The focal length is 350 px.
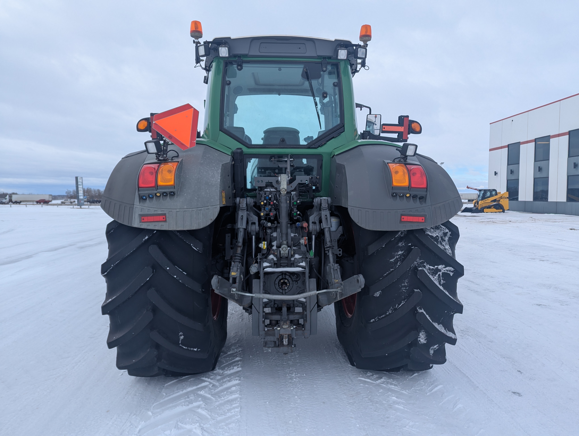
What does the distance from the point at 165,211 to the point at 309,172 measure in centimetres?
124

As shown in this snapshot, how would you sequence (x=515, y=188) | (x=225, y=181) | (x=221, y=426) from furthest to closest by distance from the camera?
(x=515, y=188), (x=225, y=181), (x=221, y=426)

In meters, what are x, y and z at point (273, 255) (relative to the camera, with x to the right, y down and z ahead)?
(-0.10, 0.24, 2.23)

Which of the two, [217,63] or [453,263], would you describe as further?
[217,63]

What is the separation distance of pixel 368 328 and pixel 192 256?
46.1 inches

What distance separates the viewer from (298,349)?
9.08 ft

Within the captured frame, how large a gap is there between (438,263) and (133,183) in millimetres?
1861

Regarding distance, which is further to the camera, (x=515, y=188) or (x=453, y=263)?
(x=515, y=188)

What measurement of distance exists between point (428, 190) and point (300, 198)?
3.34ft

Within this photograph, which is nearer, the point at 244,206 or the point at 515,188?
the point at 244,206

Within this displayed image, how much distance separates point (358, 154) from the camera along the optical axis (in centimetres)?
225

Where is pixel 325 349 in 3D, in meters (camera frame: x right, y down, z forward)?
(0.28, 1.04, 2.76)

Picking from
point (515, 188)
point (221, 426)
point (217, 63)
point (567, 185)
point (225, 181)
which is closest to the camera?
point (221, 426)

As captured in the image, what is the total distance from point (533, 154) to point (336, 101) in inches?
1139

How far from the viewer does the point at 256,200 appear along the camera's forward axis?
8.25 feet

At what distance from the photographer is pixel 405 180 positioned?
203cm

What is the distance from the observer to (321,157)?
274 cm

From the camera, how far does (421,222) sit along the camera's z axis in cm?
198

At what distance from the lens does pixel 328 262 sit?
2252mm

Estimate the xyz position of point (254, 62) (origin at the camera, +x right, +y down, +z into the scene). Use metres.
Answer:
(-0.28, -1.26, 2.81)

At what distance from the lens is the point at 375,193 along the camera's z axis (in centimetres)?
202

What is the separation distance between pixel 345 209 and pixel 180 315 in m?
1.28

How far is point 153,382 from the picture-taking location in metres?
2.26
